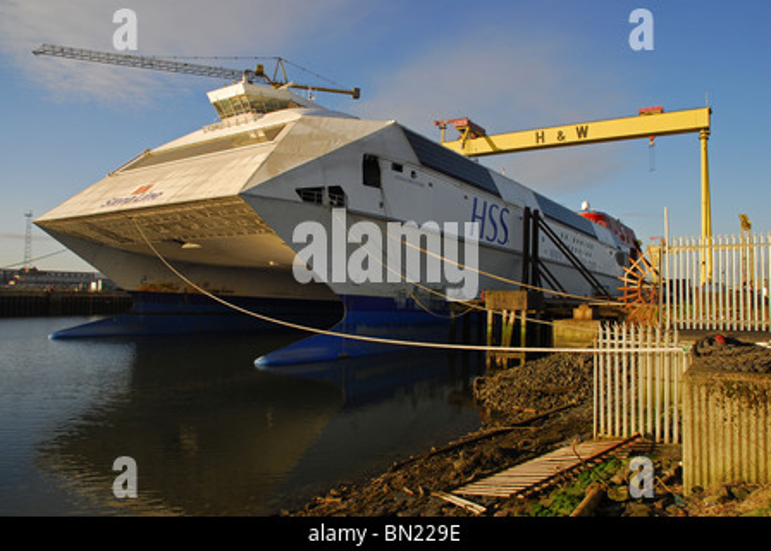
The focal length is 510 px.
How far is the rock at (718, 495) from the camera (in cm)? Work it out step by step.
Endpoints: (708, 496), (731, 496)
Actual size ≈ 21.5 cm
Apparent size = 731 - 708 = 23 px
Distance from the camera = focal length · actual size / apparent size = 510 · 21.5 / 23 = 476.7 cm
